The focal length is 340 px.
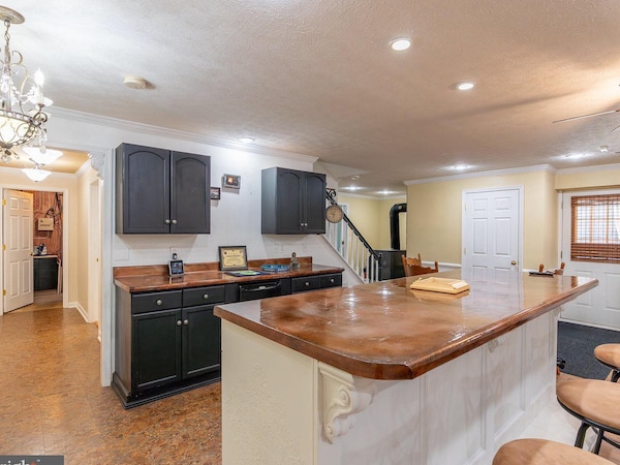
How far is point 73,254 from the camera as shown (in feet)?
20.1

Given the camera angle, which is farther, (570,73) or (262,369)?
(570,73)

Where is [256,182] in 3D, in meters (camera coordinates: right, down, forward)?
(-0.67, -0.63, 4.26)

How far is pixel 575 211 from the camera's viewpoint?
217 inches

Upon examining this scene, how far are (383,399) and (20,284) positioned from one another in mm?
7332

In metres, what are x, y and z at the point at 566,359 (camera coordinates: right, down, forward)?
(2.99, 1.47, 3.88)

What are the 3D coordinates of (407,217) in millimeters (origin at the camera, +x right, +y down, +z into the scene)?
(2003, -307, 6882)

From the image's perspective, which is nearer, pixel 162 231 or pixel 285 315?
pixel 285 315

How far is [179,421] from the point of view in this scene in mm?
2557

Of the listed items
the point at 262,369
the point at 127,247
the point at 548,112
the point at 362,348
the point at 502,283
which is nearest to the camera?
the point at 362,348

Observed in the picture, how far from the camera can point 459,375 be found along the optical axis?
5.24 feet

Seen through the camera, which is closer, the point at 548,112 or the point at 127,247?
the point at 548,112

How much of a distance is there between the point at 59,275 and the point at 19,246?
69.1 inches

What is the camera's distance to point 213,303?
10.5 feet

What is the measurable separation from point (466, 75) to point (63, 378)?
4.30 m

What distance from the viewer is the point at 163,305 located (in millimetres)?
2897

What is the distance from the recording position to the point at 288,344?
1094 millimetres

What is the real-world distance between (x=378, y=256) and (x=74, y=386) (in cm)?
429

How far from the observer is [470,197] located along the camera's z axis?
593 centimetres

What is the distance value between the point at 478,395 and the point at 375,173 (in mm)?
4603

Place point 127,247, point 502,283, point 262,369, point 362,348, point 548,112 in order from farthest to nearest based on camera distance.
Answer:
point 127,247, point 548,112, point 502,283, point 262,369, point 362,348

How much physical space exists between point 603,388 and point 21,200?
8202 millimetres

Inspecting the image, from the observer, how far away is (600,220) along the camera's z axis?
527 centimetres
